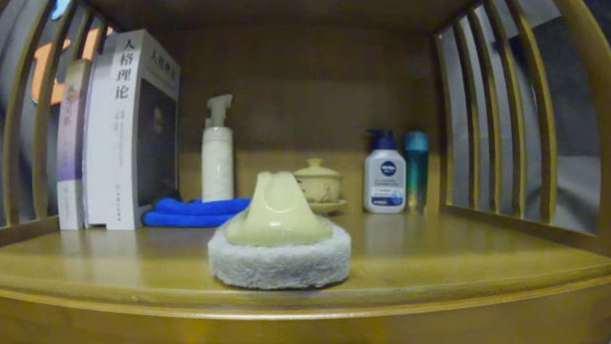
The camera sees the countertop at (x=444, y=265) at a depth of 17 cm.
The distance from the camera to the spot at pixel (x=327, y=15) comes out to 47 cm.
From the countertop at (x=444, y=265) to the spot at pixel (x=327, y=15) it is 47 cm.
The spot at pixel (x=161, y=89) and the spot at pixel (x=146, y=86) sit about 5 cm from each other.
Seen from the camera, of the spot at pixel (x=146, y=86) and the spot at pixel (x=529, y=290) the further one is the spot at pixel (x=146, y=86).
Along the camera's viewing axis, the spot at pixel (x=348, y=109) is 50 cm out.
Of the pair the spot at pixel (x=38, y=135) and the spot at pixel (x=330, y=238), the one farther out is the spot at pixel (x=38, y=135).
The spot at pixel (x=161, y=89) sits 39 cm from the camera.
